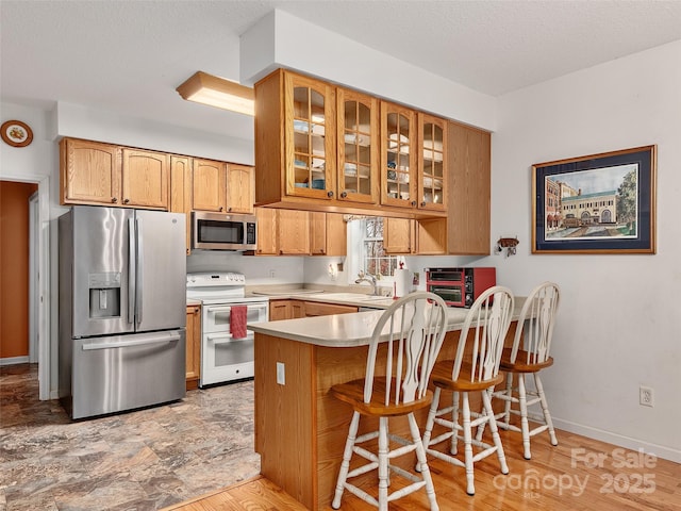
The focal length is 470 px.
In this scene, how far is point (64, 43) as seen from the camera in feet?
9.14

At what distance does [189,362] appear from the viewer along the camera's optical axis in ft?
14.5

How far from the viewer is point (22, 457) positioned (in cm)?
294

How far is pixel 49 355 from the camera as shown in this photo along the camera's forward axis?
13.6ft

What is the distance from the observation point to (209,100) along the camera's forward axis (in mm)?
3439

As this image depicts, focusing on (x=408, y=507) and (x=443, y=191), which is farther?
(x=443, y=191)

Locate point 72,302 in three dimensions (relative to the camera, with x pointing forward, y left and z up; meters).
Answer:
(3.60, 2.06, -0.36)

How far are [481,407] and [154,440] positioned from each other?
228 centimetres

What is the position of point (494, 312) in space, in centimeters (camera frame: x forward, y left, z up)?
(254, -83, -31)

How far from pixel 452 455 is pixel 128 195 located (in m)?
3.41

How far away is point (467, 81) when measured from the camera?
345 cm

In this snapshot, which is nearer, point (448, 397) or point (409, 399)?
point (409, 399)

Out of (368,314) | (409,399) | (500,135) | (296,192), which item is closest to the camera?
(409,399)

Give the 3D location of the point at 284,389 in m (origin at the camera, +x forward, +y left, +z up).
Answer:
(2.46, 0.29, -0.70)

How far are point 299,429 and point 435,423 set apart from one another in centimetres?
93

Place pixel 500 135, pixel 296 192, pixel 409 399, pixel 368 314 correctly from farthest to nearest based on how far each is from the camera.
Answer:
pixel 500 135 > pixel 368 314 > pixel 296 192 > pixel 409 399

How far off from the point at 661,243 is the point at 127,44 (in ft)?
11.3

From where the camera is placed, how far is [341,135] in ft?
9.25

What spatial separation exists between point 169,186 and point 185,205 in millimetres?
234

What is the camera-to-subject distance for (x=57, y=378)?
418 cm

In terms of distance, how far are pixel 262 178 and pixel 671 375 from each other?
2719 millimetres

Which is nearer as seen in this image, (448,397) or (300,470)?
(300,470)

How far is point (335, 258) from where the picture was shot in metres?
5.61
